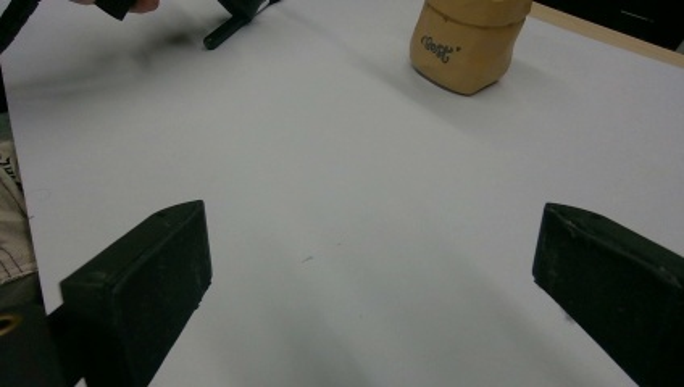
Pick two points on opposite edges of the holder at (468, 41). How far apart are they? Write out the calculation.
Actual size ≈ 8.0 cm
Opposite edges: (410, 47), (512, 47)
Apparent size = 512 - 410 = 102 px
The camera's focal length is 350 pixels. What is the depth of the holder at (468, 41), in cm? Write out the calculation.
Distance = focal length · actual size / apparent size = 350 · 8.0 / 102 = 27.5 cm
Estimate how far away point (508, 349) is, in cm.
15.7
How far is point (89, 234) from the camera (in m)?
0.20
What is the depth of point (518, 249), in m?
0.19
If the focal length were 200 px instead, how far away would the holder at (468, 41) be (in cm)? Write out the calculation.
Distance = focal length · actual size / apparent size = 200 · 8.0 / 102 = 15.7 cm
